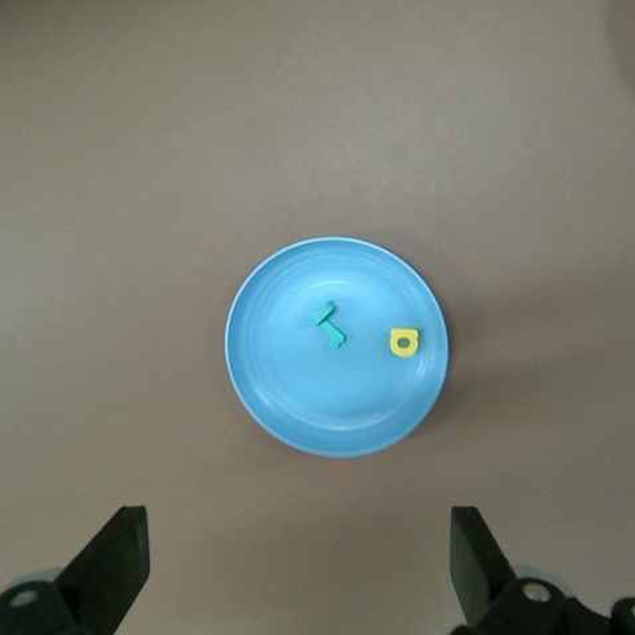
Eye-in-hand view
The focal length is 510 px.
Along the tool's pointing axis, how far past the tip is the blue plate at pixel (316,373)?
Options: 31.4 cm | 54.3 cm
31.4 cm
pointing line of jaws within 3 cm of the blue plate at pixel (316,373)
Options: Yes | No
Yes
